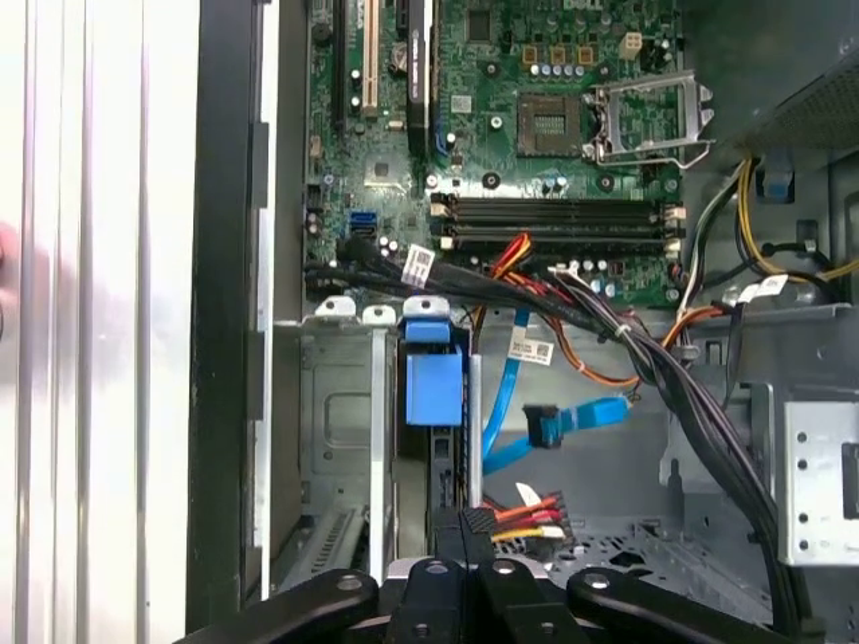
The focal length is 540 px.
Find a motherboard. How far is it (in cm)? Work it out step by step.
Position in the image: (473, 124)
Endpoints: (307, 143), (685, 154)
Size in pixels = sqrt((685 - 307)^2 + (154 - 143)^2) = 378 px
Actual size ≈ 24.1 cm
Distance from the camera = focal length * actual size / size in pixels = 540 * 24.1 / 378 = 34.4 cm
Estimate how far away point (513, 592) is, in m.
0.107
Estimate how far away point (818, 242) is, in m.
0.356
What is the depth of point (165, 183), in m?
0.363
